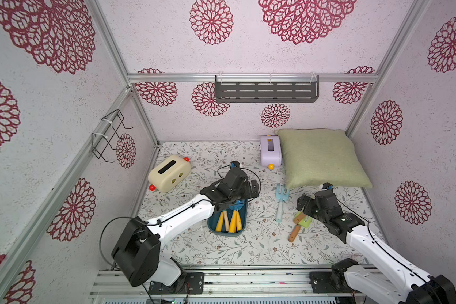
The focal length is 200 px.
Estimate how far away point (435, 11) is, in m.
0.697
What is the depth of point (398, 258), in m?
0.470
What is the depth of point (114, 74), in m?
0.888
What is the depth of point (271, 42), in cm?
84.9
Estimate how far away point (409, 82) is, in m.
0.805
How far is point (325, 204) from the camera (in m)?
0.655
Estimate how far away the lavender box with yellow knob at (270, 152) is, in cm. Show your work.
Actual span ≈ 12.0 cm
Edge pixels: (259, 152), (282, 152)
Apparent span = 282 - 259 = 23 px
Depth = focal length * actual span / apparent span = 200 * 12.0 / 23 = 104.3 cm
